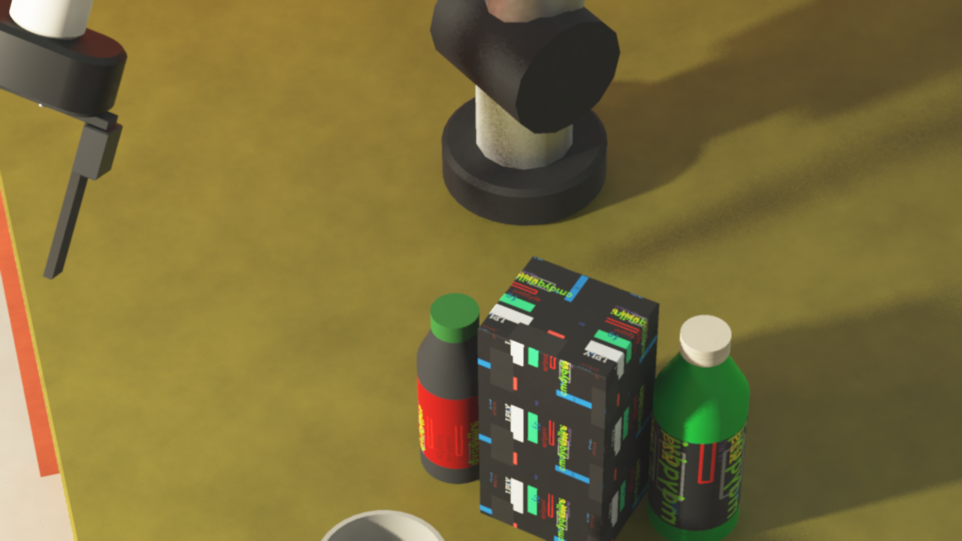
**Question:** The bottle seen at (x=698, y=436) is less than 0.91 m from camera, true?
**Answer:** no

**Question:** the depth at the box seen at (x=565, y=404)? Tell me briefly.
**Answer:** 1.55 m from the camera.

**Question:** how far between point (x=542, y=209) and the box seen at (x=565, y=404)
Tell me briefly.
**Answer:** Looks like 0.31 m.

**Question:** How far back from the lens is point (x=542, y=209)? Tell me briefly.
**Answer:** About 1.84 m.

